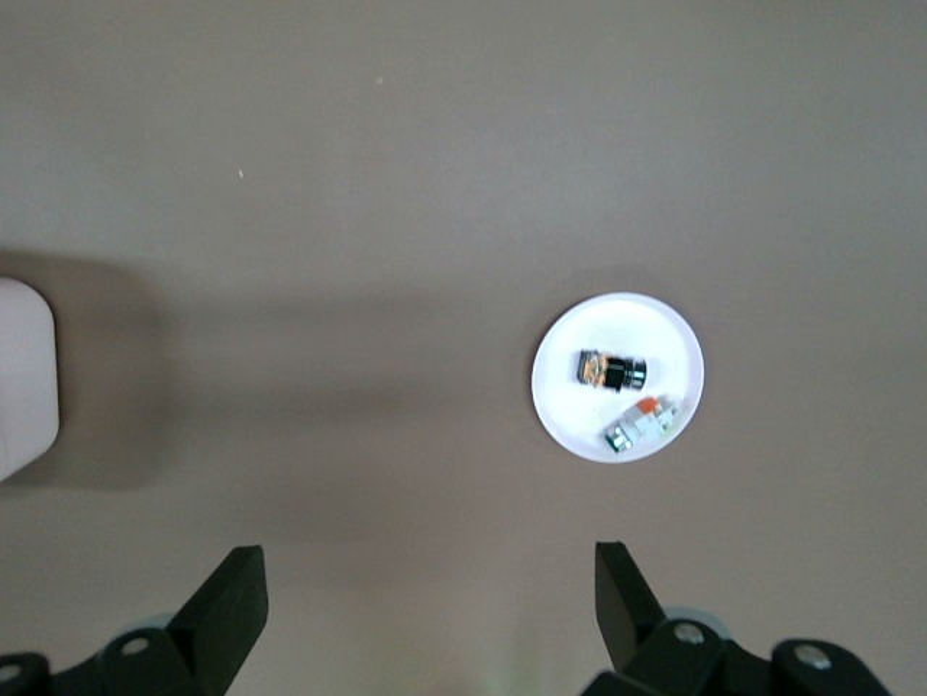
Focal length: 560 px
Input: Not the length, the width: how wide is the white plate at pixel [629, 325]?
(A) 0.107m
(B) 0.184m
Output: B
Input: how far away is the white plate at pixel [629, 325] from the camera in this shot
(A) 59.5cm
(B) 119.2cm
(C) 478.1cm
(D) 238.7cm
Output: A
